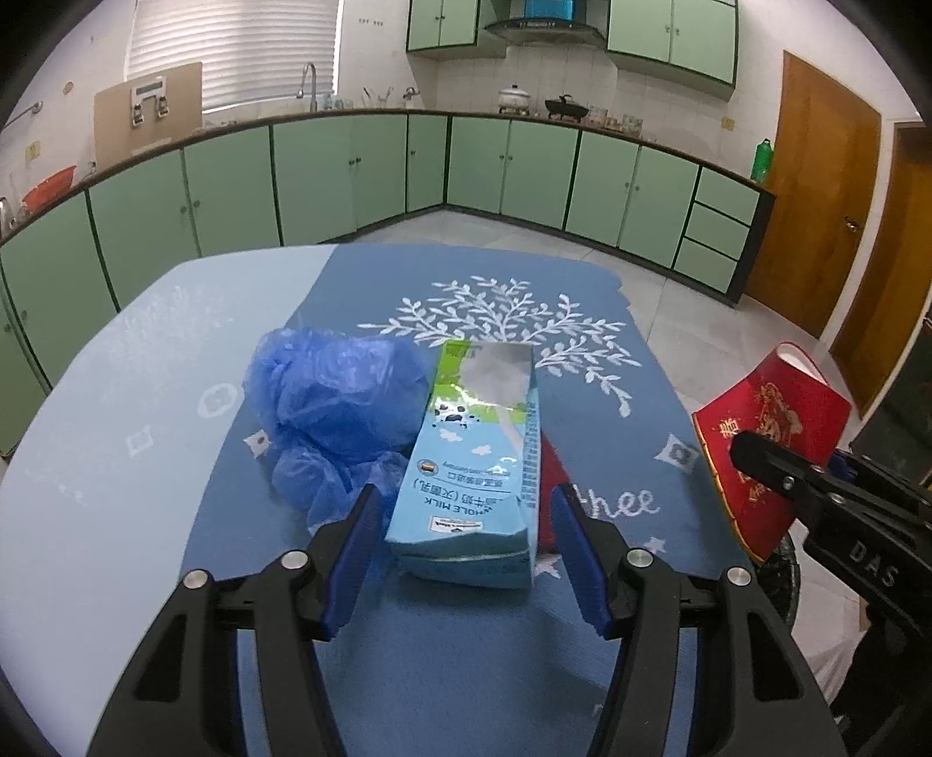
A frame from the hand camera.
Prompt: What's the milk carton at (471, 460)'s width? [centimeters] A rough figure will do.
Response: 5 centimeters

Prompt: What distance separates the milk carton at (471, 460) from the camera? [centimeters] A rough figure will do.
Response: 15 centimeters

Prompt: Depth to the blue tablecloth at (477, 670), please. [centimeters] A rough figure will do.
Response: 10 centimeters

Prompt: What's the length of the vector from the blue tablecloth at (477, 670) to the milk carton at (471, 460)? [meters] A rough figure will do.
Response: 0.09 meters

